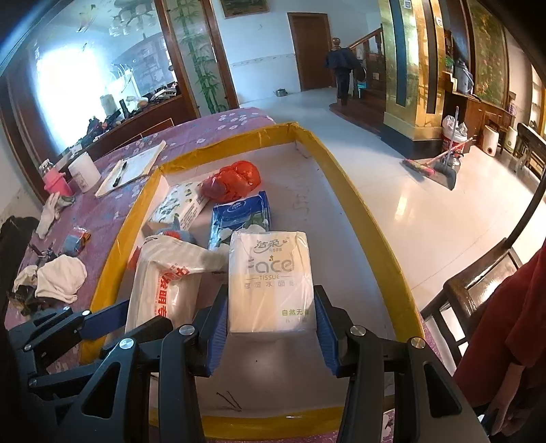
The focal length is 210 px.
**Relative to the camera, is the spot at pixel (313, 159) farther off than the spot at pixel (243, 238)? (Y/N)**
Y

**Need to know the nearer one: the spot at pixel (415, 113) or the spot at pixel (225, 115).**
The spot at pixel (225, 115) is in front.

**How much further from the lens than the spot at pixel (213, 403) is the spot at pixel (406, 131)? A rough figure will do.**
Around 1333 millimetres deeper.

